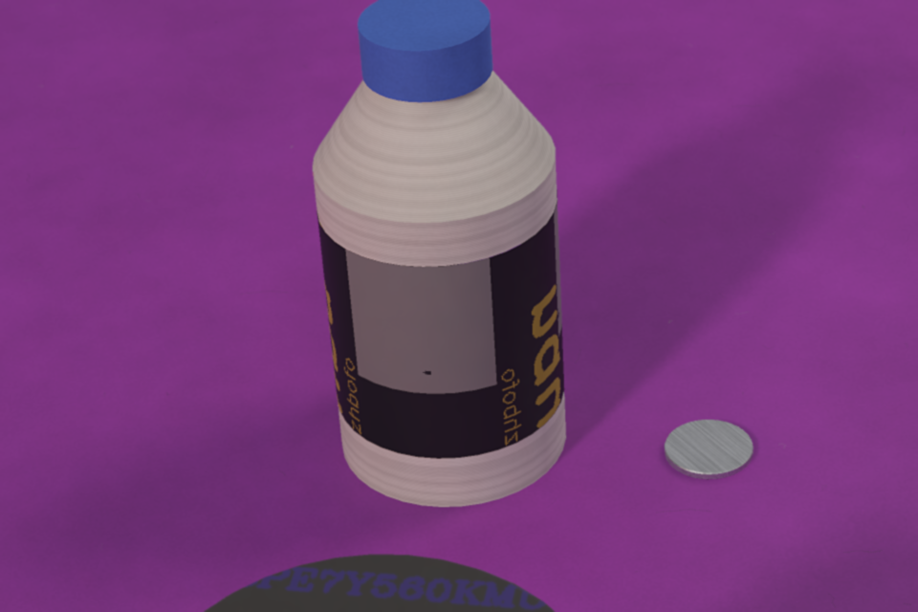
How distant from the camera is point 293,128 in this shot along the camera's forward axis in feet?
2.365

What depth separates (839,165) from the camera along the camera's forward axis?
684 millimetres

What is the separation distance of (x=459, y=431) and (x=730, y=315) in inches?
4.23

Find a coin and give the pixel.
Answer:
(709, 449)

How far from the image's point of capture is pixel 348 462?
57.9 cm

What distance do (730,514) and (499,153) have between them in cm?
10.7

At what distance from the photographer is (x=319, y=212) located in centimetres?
53.9

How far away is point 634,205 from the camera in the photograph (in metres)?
0.673

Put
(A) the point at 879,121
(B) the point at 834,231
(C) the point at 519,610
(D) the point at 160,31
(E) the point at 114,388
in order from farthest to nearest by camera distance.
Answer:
(D) the point at 160,31 → (A) the point at 879,121 → (B) the point at 834,231 → (E) the point at 114,388 → (C) the point at 519,610

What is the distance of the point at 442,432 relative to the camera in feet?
1.806

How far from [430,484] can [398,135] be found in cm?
9.2

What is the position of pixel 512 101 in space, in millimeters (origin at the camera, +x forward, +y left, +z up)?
(531, -12, 47)

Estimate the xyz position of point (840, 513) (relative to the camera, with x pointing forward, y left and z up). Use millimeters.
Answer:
(553, -91, -50)

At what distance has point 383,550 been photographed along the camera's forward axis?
0.551m

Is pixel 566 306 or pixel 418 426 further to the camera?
pixel 566 306

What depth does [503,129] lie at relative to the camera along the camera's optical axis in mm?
524

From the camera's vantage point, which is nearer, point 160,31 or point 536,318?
point 536,318

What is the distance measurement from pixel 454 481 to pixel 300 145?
18.5cm
